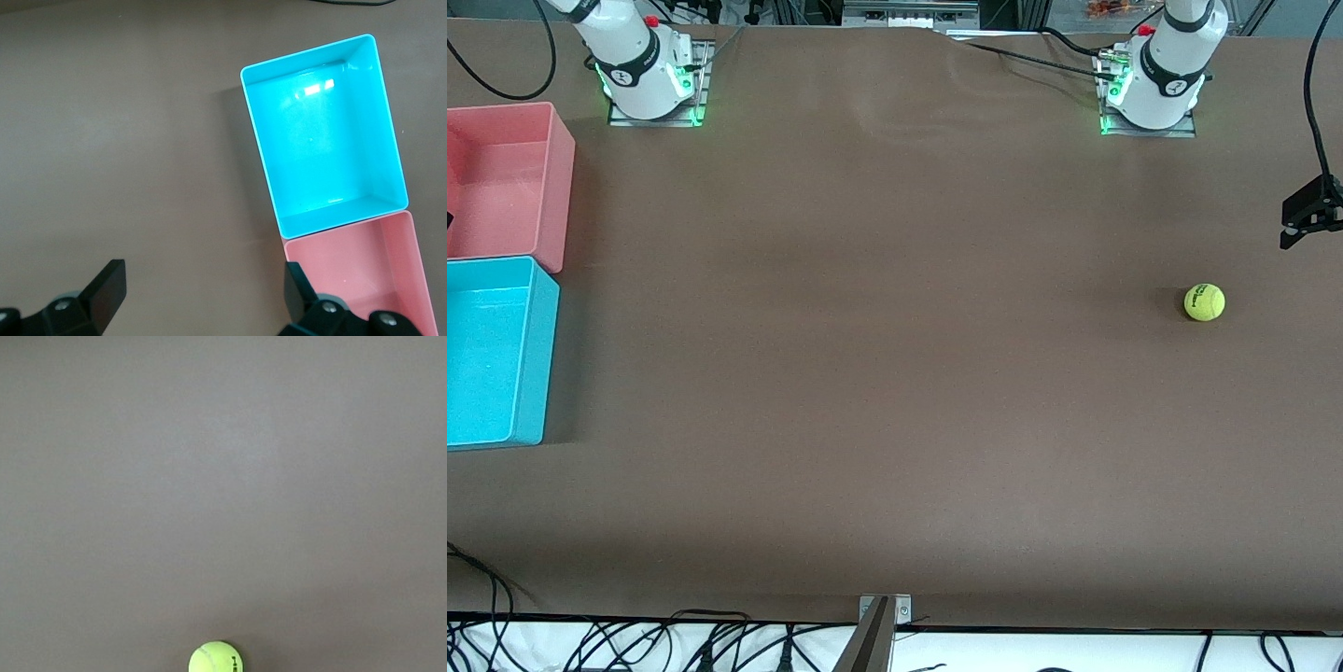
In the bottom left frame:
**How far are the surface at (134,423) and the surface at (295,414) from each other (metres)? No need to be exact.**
About 0.19 m.

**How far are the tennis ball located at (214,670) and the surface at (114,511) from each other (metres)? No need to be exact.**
About 0.23 m.

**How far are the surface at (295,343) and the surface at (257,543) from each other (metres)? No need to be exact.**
About 0.24 m.

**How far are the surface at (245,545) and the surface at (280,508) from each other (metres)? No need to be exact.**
About 0.06 m.

